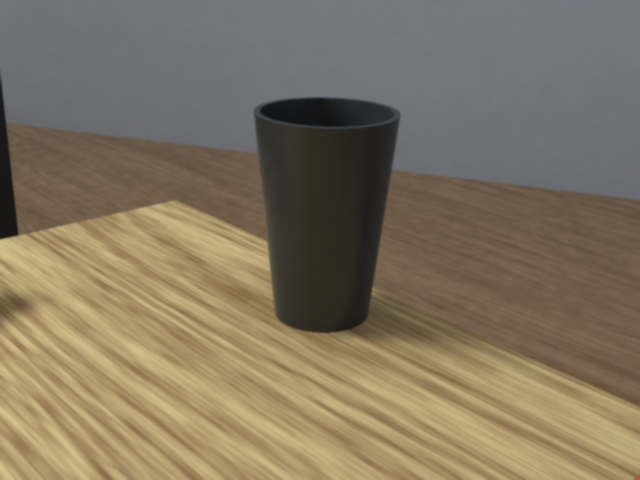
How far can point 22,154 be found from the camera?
4076 millimetres

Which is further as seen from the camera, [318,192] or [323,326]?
[323,326]

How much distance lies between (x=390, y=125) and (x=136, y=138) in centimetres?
419.0

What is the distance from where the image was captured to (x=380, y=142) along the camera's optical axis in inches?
15.38

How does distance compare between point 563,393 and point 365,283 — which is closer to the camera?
point 563,393

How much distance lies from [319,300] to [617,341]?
7.047ft

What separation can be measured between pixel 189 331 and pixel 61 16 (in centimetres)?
430.0

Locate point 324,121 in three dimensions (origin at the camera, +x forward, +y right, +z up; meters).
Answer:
(0.445, 0.002, 0.064)

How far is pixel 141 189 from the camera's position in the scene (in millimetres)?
3595

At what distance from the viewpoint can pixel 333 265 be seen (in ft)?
1.341

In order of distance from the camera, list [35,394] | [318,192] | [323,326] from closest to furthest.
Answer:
[35,394] < [318,192] < [323,326]

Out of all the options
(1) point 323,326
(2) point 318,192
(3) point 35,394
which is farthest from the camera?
(1) point 323,326

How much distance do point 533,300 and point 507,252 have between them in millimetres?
411

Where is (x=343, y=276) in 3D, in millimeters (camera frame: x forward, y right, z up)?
(413, 12, -18)

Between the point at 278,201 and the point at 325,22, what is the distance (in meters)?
3.599

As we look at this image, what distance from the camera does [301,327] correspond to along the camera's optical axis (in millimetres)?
427

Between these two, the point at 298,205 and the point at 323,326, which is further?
the point at 323,326

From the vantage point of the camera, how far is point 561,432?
347mm

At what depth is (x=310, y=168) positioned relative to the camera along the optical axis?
38.6cm

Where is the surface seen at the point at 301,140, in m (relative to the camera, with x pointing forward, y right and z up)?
(0.381, -0.009, 0.046)

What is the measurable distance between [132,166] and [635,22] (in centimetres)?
232.2

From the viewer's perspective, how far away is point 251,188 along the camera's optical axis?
3.649 meters

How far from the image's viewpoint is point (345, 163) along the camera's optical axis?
0.385 m
